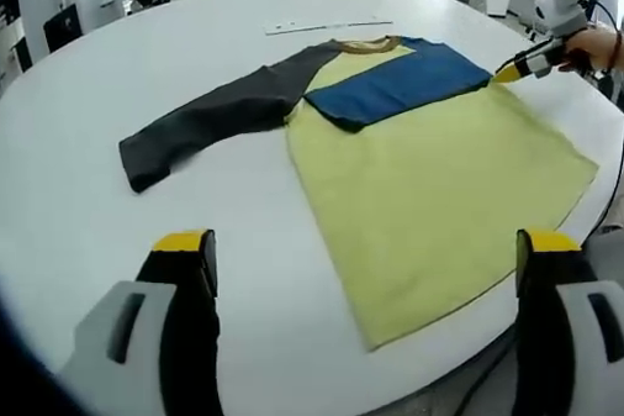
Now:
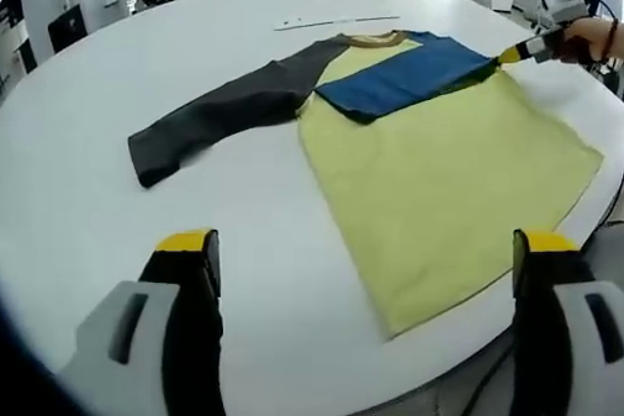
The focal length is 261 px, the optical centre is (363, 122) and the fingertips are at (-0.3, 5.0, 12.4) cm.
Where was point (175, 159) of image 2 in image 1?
[165, 164]
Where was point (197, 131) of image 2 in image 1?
[187, 136]
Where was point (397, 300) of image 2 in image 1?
[382, 310]
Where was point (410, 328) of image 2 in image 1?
[394, 340]
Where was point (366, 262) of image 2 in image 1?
[351, 271]
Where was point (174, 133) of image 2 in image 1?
[164, 138]
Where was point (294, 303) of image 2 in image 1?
[281, 310]
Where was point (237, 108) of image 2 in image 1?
[226, 113]
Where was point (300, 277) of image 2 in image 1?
[286, 284]
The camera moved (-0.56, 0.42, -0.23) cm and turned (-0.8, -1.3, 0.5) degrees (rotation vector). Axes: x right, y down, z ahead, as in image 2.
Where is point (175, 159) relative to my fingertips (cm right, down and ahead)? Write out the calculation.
Match in image 1: (165, 164)
Lens distortion: too large to triangulate
Estimated depth ≈ 22.1 cm
Right of the camera ≈ -19.8 cm
Down from the camera ≈ 3.9 cm
From the fingertips = (right, down, depth) - fingertips = (-19.8, 3.9, 22.1) - (-0.3, 5.0, 12.4) = (-19.5, -1.1, 9.7) cm
Between the fingers? no
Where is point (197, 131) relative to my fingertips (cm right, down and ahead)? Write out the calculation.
Match in image 1: (187, 136)
Lens distortion: too large to triangulate
Estimated depth ≈ 24.9 cm
Right of the camera ≈ -18.4 cm
Down from the camera ≈ 1.0 cm
From the fingertips = (right, down, depth) - fingertips = (-18.4, 1.0, 24.9) - (-0.3, 5.0, 12.4) = (-18.1, -4.0, 12.5) cm
Between the fingers? no
